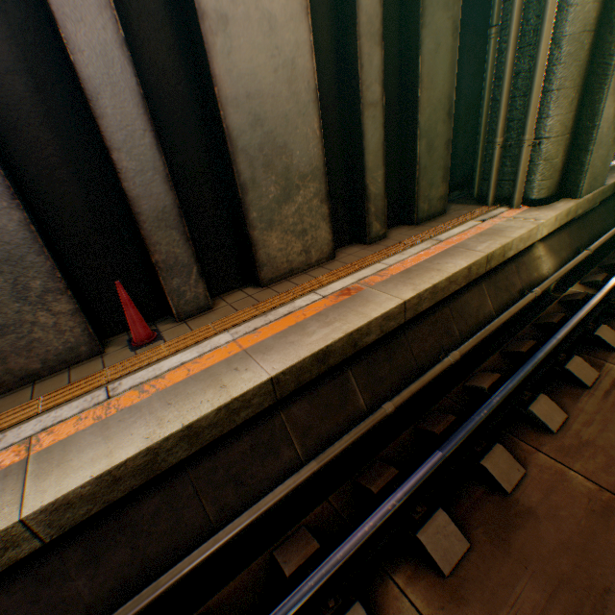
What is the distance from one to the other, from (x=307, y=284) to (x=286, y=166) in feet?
5.74

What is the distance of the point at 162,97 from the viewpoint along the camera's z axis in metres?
3.67

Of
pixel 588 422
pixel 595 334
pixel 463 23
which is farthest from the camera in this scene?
pixel 463 23

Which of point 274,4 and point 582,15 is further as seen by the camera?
point 582,15

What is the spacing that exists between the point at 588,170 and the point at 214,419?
8637 millimetres

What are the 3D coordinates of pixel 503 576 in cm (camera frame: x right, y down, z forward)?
(154, 211, 242)

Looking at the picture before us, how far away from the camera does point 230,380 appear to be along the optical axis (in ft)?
10.1

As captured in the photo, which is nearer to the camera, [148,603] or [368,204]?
[148,603]

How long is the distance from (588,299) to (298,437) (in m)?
5.46

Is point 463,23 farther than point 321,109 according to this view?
Yes

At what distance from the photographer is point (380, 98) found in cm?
505

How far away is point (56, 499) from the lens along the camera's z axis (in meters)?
2.20

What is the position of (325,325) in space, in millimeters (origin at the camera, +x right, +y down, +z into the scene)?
(214, 214, 3703)

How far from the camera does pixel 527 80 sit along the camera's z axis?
19.7 ft

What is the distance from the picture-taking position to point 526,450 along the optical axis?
3.27 metres

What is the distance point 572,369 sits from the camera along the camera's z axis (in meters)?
3.97

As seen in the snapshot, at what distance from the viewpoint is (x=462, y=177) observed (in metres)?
8.55

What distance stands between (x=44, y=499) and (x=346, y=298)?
3492mm

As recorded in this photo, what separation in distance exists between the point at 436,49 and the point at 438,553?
23.9 feet

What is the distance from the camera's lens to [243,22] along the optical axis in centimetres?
360

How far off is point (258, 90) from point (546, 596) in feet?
18.8

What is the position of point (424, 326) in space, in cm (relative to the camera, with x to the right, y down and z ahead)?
(167, 27, 440)

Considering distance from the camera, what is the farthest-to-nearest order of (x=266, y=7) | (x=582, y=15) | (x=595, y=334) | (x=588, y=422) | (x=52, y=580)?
(x=582, y=15) → (x=595, y=334) → (x=266, y=7) → (x=588, y=422) → (x=52, y=580)
